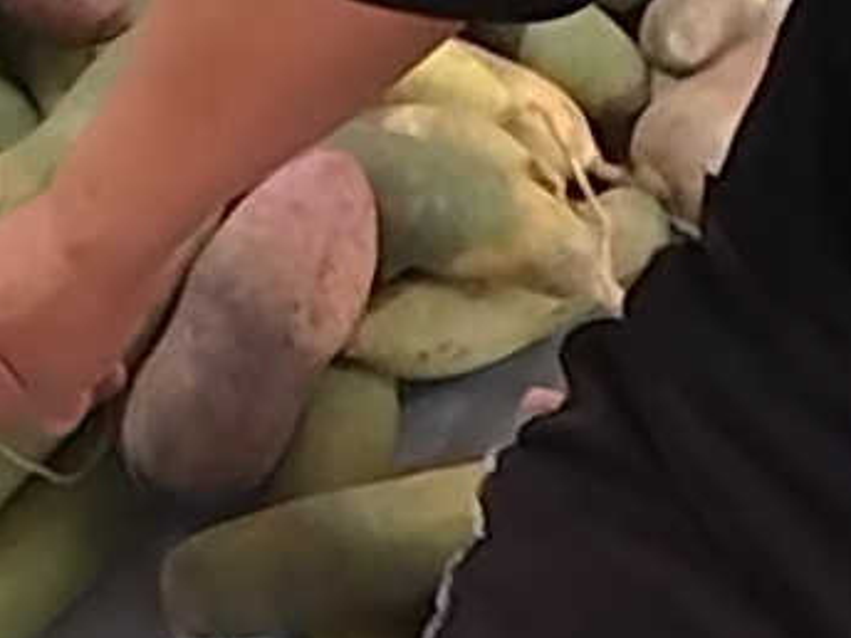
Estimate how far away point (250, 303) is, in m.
0.648
